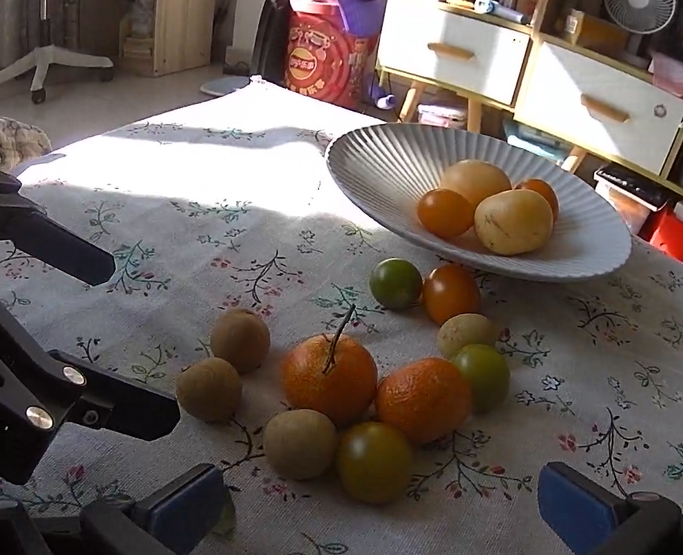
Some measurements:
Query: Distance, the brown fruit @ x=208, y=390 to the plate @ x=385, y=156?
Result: 0.235 m
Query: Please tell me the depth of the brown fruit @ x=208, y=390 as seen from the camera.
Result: 0.185 m
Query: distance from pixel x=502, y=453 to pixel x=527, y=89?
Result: 1.094 m
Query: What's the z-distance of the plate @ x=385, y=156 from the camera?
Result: 0.364 m
